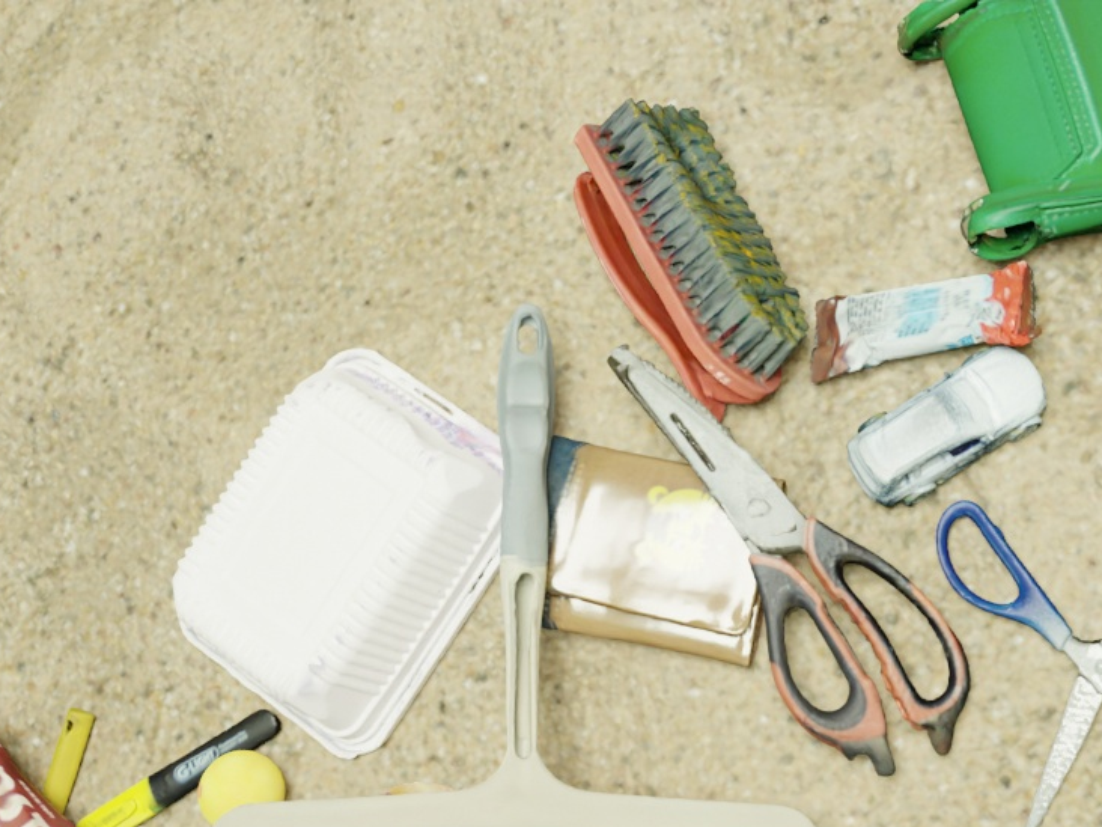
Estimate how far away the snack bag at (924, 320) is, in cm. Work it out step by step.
Edge pixels: (815, 339), (1034, 301)
Real span across the view ≈ 9.8 cm
Span in the image = √((1034 - 815)² + (339 - 301)²) = 222 px
Focal length ≈ 1380 px
Distance = focal length × real span / span in the image = 1380 × 9.8 / 222 = 60.9 cm
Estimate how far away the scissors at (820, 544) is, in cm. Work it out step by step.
Edge pixels: (609, 362), (959, 715)
Real span across the view ≈ 21.6 cm
Span in the image = √((959 - 609)² + (715 - 362)²) = 497 px
Distance = focal length × real span / span in the image = 1380 × 21.6 / 497 = 60.0 cm
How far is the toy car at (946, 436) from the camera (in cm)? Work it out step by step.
Edge pixels: (858, 483), (1038, 371)
Real span across the view ≈ 9.3 cm
Span in the image = √((1038 - 858)² + (483 - 371)²) = 212 px
Distance = focal length × real span / span in the image = 1380 × 9.3 / 212 = 60.5 cm
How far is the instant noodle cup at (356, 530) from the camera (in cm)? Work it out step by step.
Edge pixels: (449, 401), (256, 695)
Real span across the view ≈ 16.7 cm
Span in the image = √((449 - 256)² + (695 - 401)²) = 352 px
Distance = focal length × real span / span in the image = 1380 × 16.7 / 352 = 65.5 cm
